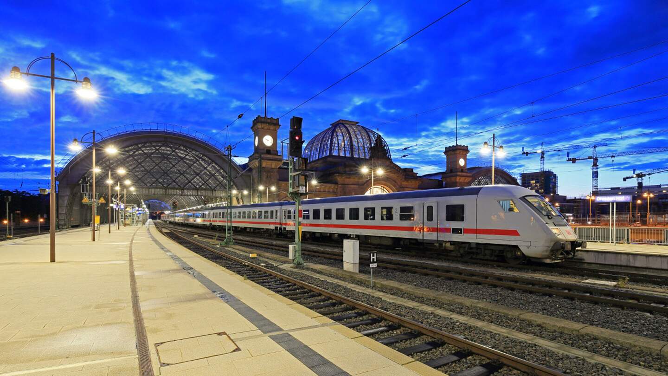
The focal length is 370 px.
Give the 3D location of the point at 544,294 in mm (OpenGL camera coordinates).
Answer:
(5857, -2951, -10203)

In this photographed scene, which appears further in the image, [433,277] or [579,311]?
[433,277]

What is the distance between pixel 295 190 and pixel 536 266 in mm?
10296

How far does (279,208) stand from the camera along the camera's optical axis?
33250mm

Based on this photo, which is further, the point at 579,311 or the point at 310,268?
the point at 310,268

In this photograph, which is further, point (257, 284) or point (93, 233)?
point (93, 233)

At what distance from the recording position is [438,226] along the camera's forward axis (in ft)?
58.7

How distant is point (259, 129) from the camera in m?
69.1

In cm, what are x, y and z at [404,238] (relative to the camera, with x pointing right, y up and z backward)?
(390, -282, -2036)

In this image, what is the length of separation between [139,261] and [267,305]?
10.9 meters

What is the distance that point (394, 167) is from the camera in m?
74.6

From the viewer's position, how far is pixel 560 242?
44.9ft

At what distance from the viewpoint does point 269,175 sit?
6856 cm

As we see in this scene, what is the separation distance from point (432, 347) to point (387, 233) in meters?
15.4

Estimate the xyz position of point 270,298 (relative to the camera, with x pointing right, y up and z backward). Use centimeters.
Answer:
(-157, -272, -902)

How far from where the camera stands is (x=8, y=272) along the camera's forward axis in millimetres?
12508

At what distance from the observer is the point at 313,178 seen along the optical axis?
206ft

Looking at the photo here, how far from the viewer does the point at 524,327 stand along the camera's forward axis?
23.7 feet

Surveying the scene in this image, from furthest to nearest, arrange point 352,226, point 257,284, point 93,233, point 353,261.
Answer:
point 93,233 → point 352,226 → point 353,261 → point 257,284

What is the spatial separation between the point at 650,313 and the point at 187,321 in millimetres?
10231

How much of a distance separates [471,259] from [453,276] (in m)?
4.93

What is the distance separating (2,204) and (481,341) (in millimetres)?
98743

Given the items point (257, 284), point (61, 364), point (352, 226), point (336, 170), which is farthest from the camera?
point (336, 170)
